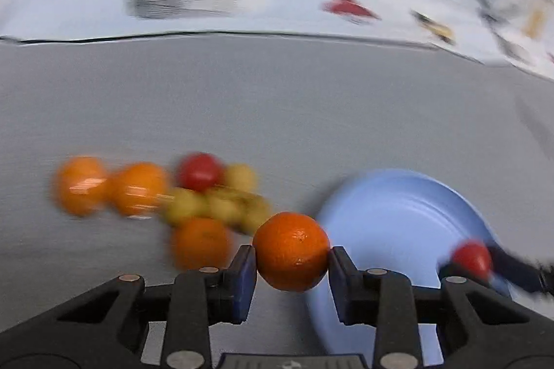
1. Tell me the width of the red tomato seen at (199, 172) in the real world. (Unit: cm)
About 3.2 centimetres.
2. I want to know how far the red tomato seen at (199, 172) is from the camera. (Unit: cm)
About 24.9 centimetres.
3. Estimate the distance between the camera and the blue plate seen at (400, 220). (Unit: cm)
About 29.9 centimetres.
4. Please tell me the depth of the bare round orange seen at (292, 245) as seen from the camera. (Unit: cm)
About 14.4 centimetres.
